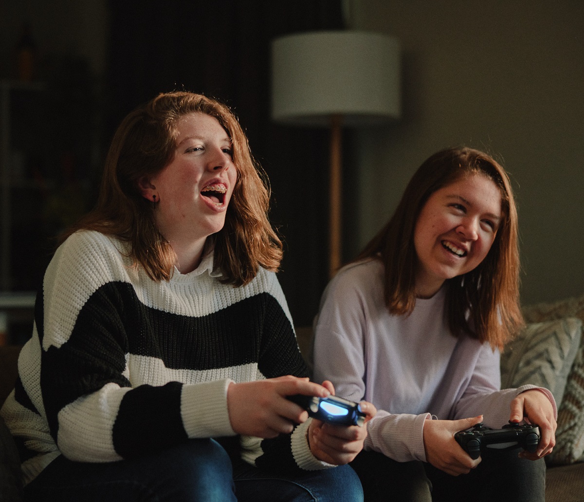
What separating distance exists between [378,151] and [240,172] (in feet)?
6.01

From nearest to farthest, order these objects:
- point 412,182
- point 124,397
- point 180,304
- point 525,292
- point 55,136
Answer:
point 124,397
point 180,304
point 412,182
point 525,292
point 55,136

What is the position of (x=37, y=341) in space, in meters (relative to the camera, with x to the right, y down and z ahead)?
(-0.43, 0.15, 1.18)

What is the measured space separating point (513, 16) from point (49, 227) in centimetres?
337

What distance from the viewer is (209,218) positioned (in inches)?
51.0

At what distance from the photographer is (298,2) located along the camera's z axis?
333cm

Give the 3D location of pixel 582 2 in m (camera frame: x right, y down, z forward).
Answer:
(0.90, -0.77, 2.18)

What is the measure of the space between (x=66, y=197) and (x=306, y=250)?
1853 mm

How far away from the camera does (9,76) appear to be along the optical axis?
189 inches

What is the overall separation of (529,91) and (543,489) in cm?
147

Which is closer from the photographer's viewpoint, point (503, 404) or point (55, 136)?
point (503, 404)

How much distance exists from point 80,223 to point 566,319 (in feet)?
3.74

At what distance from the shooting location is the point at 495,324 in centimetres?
153

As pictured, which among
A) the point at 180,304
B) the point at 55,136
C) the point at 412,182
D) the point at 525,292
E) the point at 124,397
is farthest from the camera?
the point at 55,136

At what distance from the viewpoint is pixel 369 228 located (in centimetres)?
321

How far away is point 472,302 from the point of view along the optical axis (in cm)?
155

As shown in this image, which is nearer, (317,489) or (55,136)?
(317,489)

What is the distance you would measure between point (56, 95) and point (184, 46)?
1357mm

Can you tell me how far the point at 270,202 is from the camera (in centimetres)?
327

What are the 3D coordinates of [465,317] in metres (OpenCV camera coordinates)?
(0.39, 0.15, 1.58)

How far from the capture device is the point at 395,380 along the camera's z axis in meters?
1.48

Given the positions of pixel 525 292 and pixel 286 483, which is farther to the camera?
pixel 525 292

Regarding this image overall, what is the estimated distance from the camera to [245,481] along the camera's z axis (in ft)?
4.07
